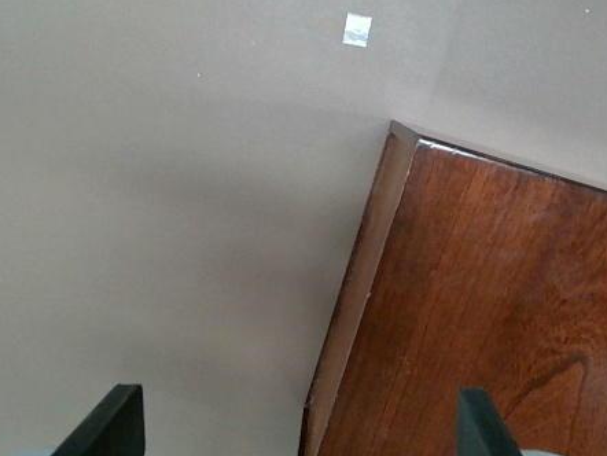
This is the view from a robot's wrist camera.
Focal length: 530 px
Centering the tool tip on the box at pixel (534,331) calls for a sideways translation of 14.9 cm to the right.
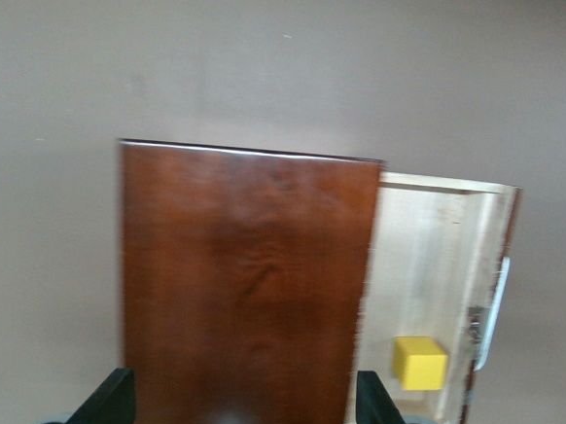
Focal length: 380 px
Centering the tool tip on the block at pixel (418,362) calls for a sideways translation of 19.4 cm to the right.
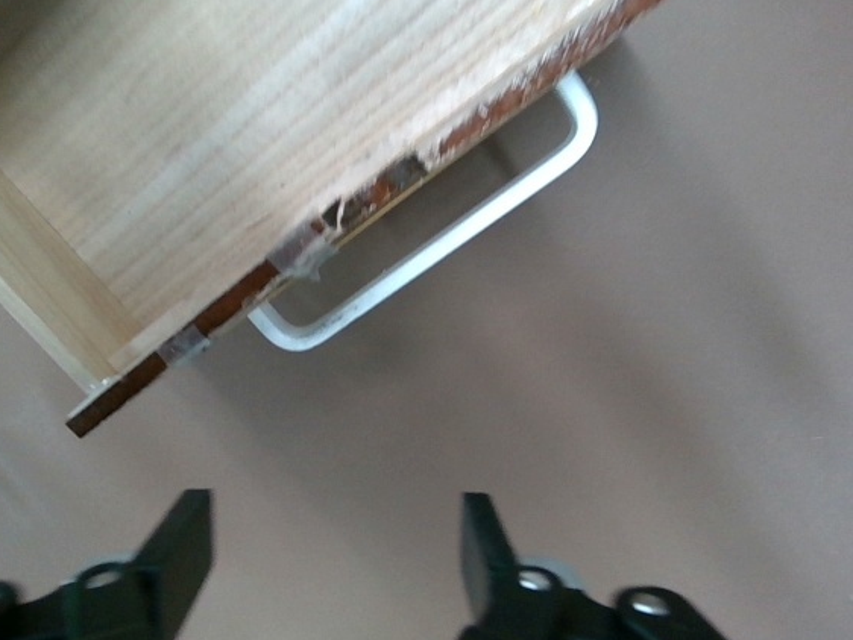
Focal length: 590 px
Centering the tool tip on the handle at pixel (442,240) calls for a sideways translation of 3.9 cm to the right.
